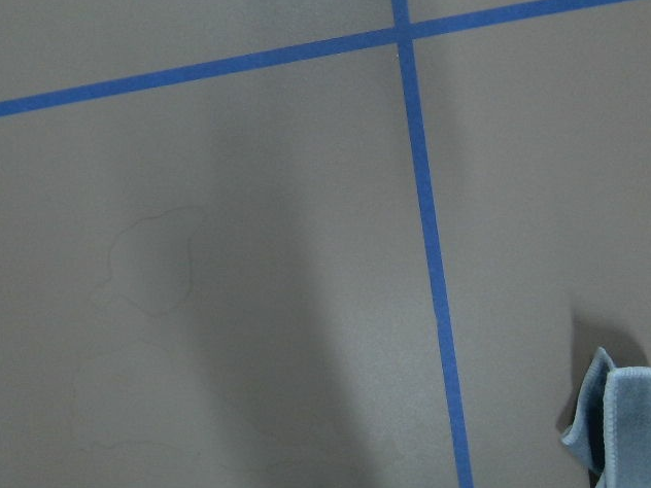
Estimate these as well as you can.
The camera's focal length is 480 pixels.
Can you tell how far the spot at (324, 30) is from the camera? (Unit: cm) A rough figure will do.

31 cm

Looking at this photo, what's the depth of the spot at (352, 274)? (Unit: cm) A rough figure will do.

33 cm

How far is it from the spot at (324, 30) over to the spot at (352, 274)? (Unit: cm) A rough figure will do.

16 cm

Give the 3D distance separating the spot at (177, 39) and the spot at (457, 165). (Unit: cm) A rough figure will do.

21 cm

